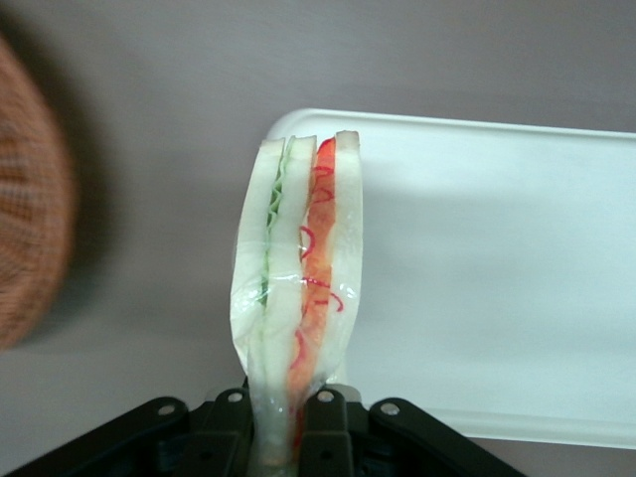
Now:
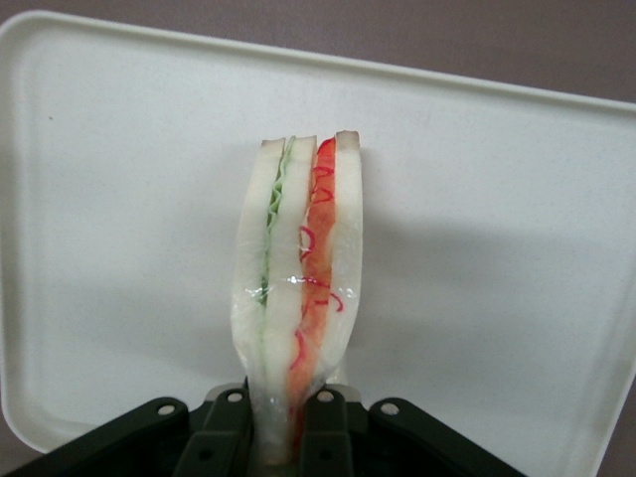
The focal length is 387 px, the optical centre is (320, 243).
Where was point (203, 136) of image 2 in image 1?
[421, 185]
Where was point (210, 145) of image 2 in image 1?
[426, 191]
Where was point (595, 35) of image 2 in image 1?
out of view
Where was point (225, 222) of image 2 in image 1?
[434, 245]
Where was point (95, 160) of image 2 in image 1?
hidden
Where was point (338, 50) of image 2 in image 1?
[524, 116]
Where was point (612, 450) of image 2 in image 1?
out of view
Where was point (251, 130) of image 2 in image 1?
[458, 178]
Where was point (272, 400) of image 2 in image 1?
moved
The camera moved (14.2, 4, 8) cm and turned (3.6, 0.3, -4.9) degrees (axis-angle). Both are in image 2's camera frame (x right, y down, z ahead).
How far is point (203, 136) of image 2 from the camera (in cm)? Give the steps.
Same point in image 1: (421, 185)
Lens distortion: small
With the camera's turn undone = (421, 185) rotated by (-3.6, -0.3, 4.9) degrees = (422, 218)
Parallax in x = 422 - 203 = 219 px
Pixels from centre = 422 - 320 = 102 px
Depth = (focal length * move right - pixels from centre * move ahead) / parallax = (387 * 14.2 - 102 * 8) / 219 = (5495.4 - 816) / 219 = 4679.4 / 219 = 21.4 cm
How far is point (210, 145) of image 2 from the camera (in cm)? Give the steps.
Same point in image 1: (426, 191)
Lens distortion: small
With the camera's turn undone = (426, 191) rotated by (-3.6, -0.3, 4.9) degrees = (426, 225)
Parallax in x = 426 - 210 = 216 px
Pixels from centre = 426 - 320 = 106 px
Depth = (focal length * move right - pixels from centre * move ahead) / parallax = (387 * 14.2 - 106 * 8) / 216 = (5495.4 - 848) / 216 = 4647.4 / 216 = 21.5 cm
